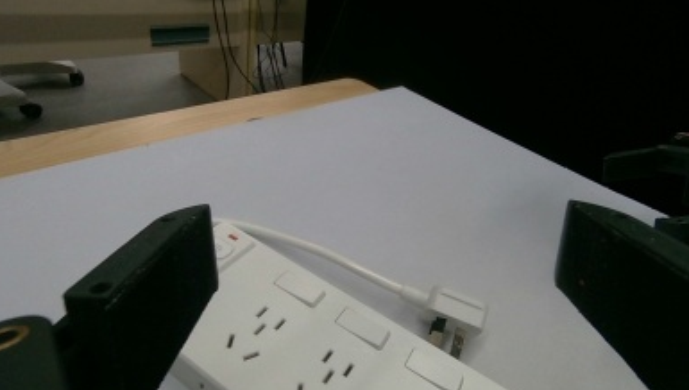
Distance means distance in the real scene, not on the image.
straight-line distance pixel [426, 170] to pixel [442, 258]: 13 cm
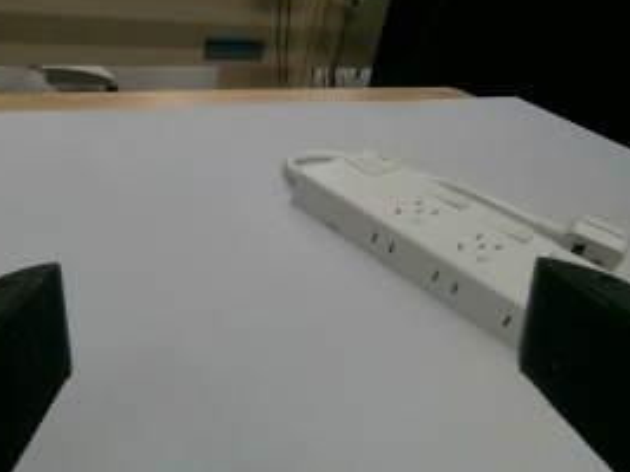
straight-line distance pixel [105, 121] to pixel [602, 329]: 40 cm
